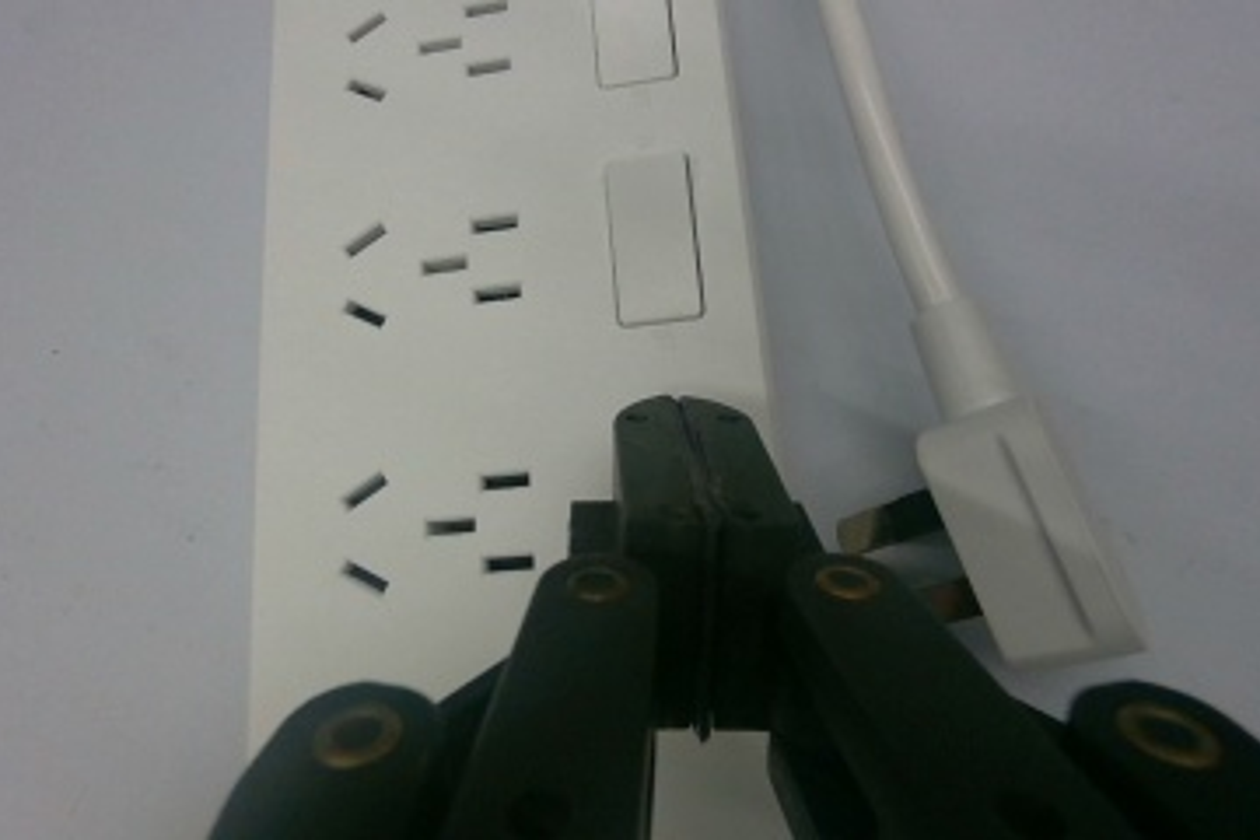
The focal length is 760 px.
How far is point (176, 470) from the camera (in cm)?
15.7
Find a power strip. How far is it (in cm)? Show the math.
Position in the image: (509, 260)
Edges: (264, 374), (764, 374)
Span in the image = 764 - 264 = 500 px
Real span: about 8.4 cm
Distance from the camera = focal length * real span / span in the image = 760 * 8.4 / 500 = 12.8 cm
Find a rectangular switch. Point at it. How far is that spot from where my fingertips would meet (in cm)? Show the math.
Where the fingertips would meet: pixel (668, 463), depth: about 11.2 cm
Rectangular switch: pixel (649, 183), depth: about 12.5 cm
Forward = object depth - fingertip depth = 12.5 - 11.2 = 1.3 cm
Right of the fingertips: about -0.2 cm
Down from the fingertips: about -4.5 cm
Straight-line distance = sqrt(forward^2 + right^2 + down^2) = sqrt(1.3^2 + (-0.2)^2 + (-4.5)^2) = 4.7 cm
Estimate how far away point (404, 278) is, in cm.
12.9
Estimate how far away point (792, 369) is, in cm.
13.7
